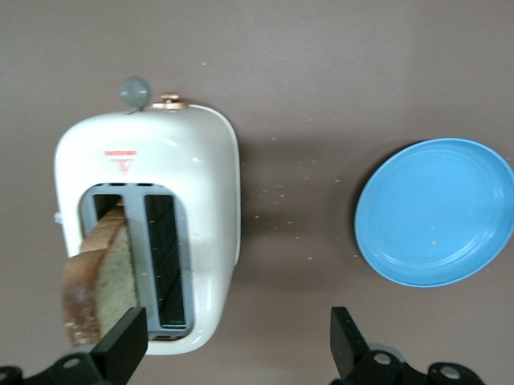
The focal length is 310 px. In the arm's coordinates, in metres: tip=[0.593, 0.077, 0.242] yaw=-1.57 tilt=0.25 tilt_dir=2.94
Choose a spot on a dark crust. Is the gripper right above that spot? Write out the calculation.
Dark crust: at (81, 287)
Going straight down, the gripper lands at: (260, 180)
Error right in the image ~ -0.107 m
Error up in the image ~ -0.006 m
Image right, in the arm's axes = (cos(yaw), sin(yaw)) = (cos(-1.57), sin(-1.57)) = (0.001, -1.000)
Image up, in the arm's axes = (-sin(yaw), cos(yaw)) = (1.000, 0.001)
Move = error right * image right + error up * image up = -0.107 * (0.001, -1.000) + (-0.006) * (1.000, 0.001) = (-0.006, 0.107) m
New position = tip + move = (0.593, 0.077) + (-0.006, 0.107) = (0.587, 0.184) m
Length of the move = sqrt((-0.006)**2 + 0.107**2) = 0.107 m
Lined up (within 0.02 m)? 0.107 >= 0.02, so no
